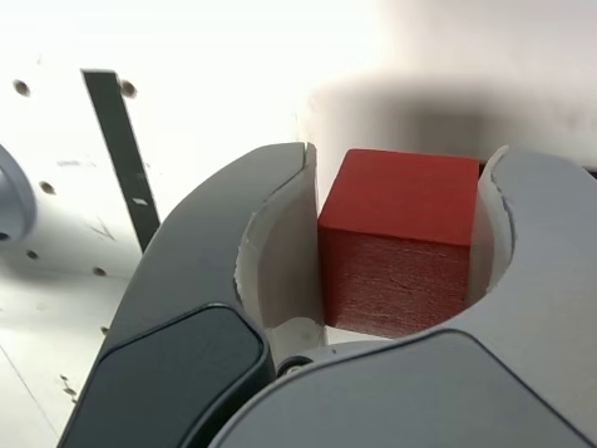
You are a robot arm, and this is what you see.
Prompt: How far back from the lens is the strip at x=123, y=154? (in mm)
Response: 277 mm.

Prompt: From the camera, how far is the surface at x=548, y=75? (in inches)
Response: 7.8 in.

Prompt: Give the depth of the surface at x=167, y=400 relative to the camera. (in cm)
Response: 6.5 cm.

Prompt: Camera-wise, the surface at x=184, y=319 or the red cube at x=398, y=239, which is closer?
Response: The surface at x=184, y=319.

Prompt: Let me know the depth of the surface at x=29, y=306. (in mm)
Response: 392 mm.

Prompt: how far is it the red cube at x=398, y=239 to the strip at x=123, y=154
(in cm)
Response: 21.0 cm.

